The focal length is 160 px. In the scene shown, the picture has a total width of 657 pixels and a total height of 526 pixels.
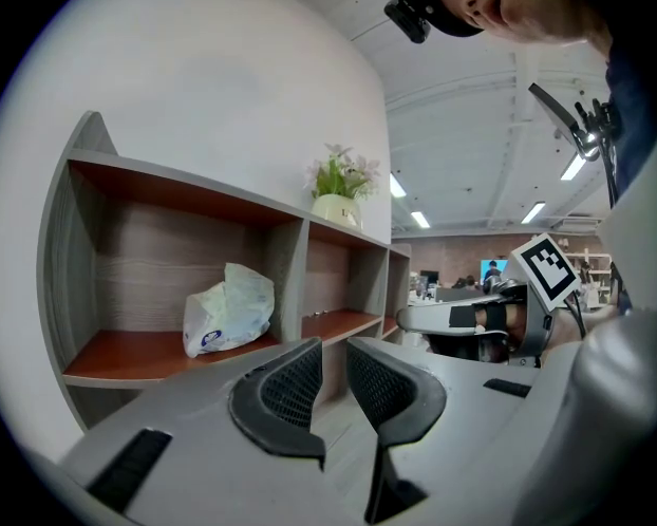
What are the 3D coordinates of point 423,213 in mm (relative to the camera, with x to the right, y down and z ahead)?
(2419, -1257, 3635)

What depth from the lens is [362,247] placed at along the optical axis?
0.472 meters

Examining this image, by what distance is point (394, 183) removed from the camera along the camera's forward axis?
2.003 m

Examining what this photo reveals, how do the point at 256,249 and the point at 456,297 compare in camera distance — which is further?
the point at 456,297

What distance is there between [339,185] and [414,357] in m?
0.340

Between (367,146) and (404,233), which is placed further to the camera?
(404,233)

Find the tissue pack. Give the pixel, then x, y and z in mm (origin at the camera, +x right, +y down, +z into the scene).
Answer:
(230, 312), at (-136, 69, 198)

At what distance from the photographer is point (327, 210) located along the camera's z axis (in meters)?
0.319

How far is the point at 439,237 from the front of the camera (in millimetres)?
4164

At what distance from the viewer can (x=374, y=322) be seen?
0.412 meters

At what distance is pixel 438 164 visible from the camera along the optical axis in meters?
1.906

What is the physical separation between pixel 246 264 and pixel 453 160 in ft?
9.470

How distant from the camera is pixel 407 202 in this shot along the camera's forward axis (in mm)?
3256

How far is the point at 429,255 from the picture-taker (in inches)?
168.77

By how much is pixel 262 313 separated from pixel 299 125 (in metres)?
0.474

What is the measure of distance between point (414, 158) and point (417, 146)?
265mm

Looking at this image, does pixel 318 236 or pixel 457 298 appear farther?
pixel 457 298

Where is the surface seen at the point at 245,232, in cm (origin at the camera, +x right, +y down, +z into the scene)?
(-16.1, -5.8, 28.6)
